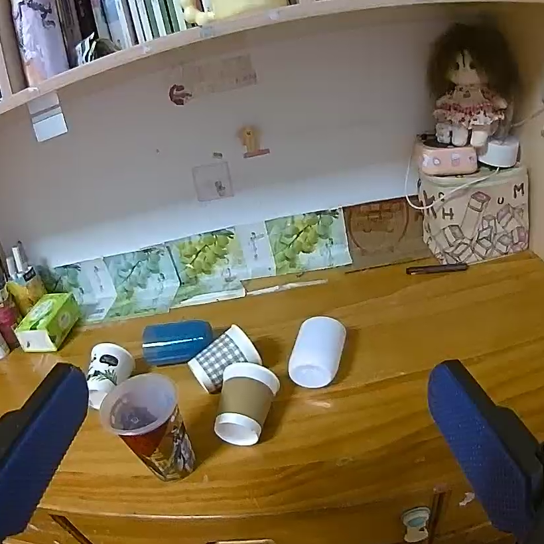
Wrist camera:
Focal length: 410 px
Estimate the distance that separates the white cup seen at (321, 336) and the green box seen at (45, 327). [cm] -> As the crow flies, the white cup seen at (321, 336) to the green box seen at (45, 327) is 52.8cm.
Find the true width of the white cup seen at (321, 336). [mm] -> The span of the white cup seen at (321, 336) from edge to edge is 63mm.
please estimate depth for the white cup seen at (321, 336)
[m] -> The depth of the white cup seen at (321, 336) is 0.528m.
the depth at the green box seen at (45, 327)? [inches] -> The depth of the green box seen at (45, 327) is 27.8in.
